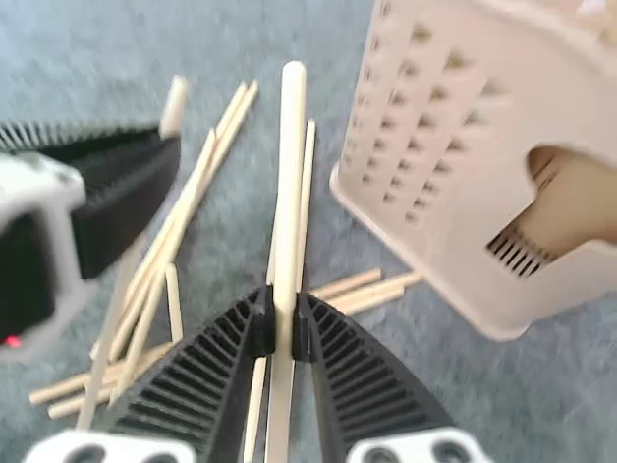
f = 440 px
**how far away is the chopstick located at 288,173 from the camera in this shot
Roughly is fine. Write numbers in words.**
One hundred thirty-five millimetres.

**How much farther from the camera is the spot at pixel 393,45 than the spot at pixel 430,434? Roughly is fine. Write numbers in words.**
Ninety-three millimetres.

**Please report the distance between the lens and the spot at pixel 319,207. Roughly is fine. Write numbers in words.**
Two hundred seventy-seven millimetres.

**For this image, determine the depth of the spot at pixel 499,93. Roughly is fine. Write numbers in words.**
One hundred forty-seven millimetres.

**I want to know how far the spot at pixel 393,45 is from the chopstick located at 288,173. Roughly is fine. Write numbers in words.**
Seventy-five millimetres.

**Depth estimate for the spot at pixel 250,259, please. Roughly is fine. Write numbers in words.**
Two hundred sixty-two millimetres.

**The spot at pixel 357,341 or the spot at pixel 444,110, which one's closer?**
The spot at pixel 357,341.

